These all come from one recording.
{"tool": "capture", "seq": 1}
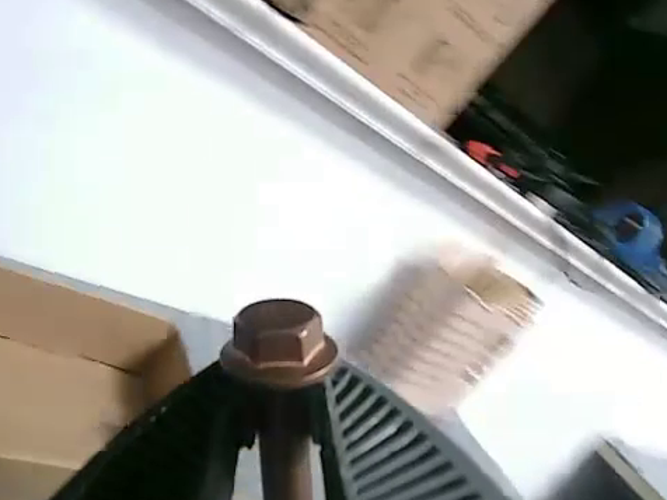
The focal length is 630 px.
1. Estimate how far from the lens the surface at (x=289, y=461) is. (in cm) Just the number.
12.1
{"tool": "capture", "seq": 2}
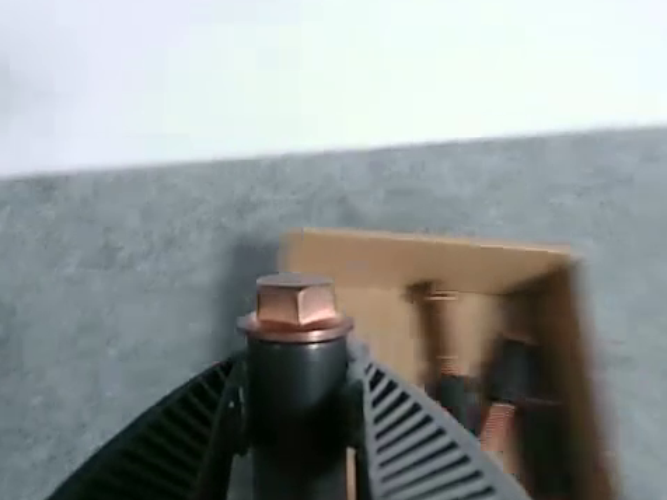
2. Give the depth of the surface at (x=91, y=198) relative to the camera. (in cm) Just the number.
39.5
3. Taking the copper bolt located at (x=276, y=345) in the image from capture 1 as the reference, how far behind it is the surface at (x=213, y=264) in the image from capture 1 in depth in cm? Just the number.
51.2
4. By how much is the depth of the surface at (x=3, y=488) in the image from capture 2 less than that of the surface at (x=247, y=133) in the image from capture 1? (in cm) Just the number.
28.4
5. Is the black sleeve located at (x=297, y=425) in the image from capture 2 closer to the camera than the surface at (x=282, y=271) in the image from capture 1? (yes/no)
yes
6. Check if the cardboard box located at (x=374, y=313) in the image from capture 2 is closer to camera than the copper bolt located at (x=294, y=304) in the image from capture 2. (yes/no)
no
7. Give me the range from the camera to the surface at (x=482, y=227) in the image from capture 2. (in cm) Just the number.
41.9
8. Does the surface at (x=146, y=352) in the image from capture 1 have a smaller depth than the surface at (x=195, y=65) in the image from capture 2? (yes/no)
no
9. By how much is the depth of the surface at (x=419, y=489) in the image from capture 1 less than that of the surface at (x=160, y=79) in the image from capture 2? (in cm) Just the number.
29.4
